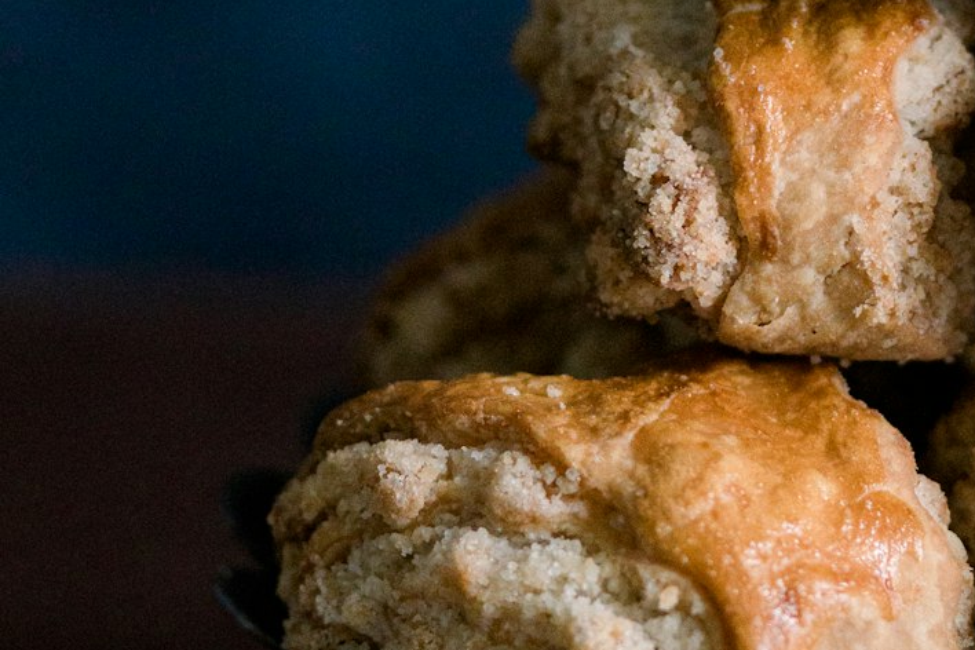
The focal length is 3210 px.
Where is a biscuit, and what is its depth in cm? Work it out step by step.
Pixel: (632, 579)
Opposite edges: (273, 529), (972, 609)
Size in the image = √((972 - 273)² + (609 - 529)²) = 704 px
Physical size ≈ 7.0 cm
Distance = focal length × physical size / size in the image = 3210 × 7.0 / 704 = 31.9 cm
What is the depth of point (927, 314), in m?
0.34
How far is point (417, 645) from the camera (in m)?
0.32
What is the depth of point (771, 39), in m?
0.34
